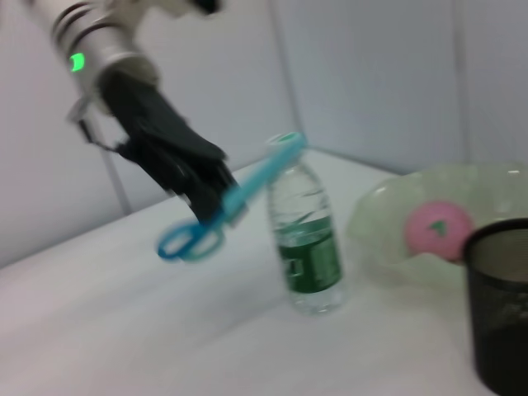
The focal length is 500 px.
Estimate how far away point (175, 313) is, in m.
0.57
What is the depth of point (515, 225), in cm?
36.8
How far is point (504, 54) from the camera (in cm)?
52.7
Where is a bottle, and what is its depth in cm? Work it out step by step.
Position in the image: (298, 198)
Edges: (276, 243), (332, 231)
Size in the image = √((332 - 276)² + (243 - 231)²) = 57 px
Physical size ≈ 5.4 cm
Distance from the camera = focal length × physical size / size in the image = 500 × 5.4 / 57 = 47.4 cm
